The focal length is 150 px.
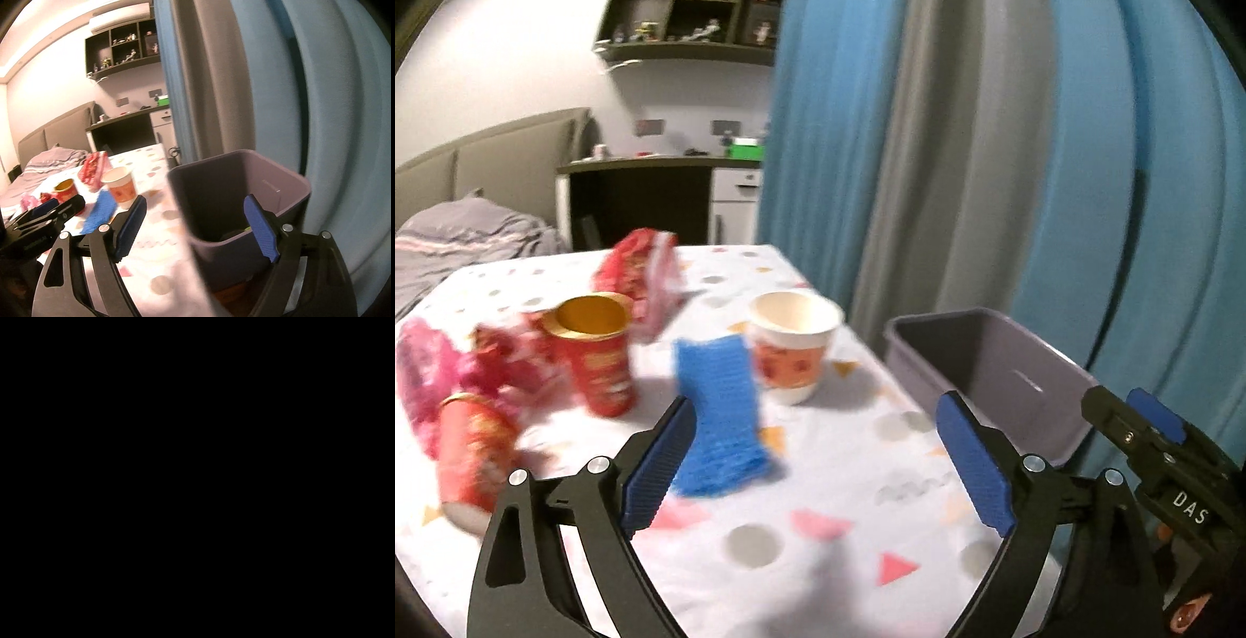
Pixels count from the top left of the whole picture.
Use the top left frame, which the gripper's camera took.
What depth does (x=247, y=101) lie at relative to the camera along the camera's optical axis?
0.34 m

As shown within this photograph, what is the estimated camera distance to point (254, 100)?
30.7 centimetres

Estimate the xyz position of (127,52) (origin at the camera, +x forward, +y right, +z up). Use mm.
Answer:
(1352, -813, 1277)

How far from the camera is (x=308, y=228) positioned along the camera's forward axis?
18.2 centimetres

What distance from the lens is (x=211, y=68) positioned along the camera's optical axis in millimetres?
361

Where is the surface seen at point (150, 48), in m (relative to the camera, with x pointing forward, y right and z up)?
(1.400, -0.540, 1.340)

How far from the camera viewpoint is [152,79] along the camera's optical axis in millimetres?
1719

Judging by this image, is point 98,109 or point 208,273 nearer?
point 208,273

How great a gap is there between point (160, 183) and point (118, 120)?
1.23 metres

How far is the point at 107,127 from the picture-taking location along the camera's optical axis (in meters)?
1.49

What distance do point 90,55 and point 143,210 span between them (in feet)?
6.99

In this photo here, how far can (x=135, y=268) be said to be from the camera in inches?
6.29

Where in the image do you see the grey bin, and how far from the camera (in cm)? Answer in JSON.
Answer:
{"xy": [239, 194], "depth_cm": 41.9}

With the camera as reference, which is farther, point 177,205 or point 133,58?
point 133,58

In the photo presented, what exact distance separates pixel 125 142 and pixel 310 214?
1753 mm

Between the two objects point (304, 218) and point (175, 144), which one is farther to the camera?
point (175, 144)

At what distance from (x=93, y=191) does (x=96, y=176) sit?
0.05 metres

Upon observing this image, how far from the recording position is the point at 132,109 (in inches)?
70.58
